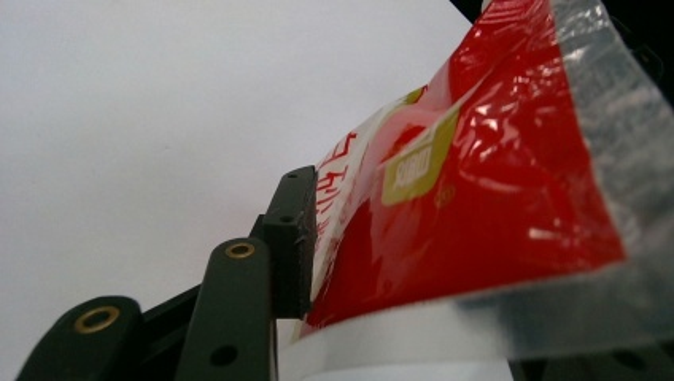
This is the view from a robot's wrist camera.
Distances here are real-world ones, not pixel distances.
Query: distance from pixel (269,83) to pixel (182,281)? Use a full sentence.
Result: A straight line from pixel (269,83) to pixel (182,281) would be 18.3 centimeters long.
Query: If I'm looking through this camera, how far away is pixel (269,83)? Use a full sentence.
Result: From where the picture was taken, pixel (269,83) is about 30.2 centimeters away.
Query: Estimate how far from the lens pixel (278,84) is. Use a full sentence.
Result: Pixel (278,84) sits 30.6 centimeters from the camera.
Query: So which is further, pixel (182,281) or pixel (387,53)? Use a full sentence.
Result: In this photo, of pixel (182,281) and pixel (387,53), the more distant one is pixel (387,53).
